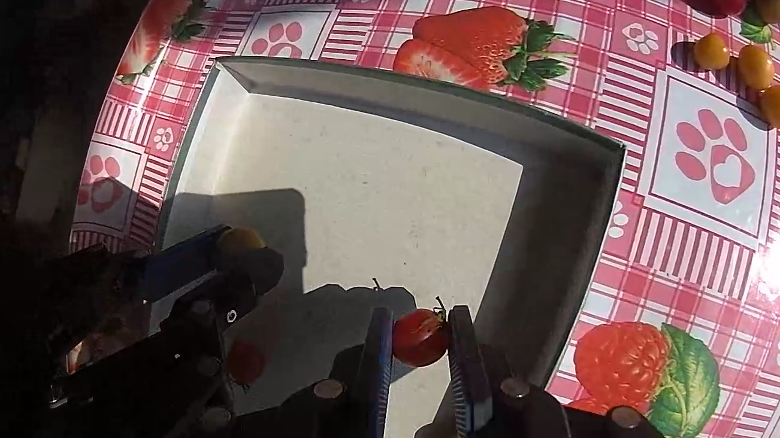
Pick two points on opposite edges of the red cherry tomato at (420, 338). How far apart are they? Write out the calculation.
Actual span ≈ 2.0 cm
Opposite edges: (420, 308), (420, 367)
Apparent span = 367 − 308 = 59 px
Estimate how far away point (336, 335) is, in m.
0.17
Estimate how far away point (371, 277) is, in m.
0.17
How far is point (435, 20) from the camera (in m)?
0.17
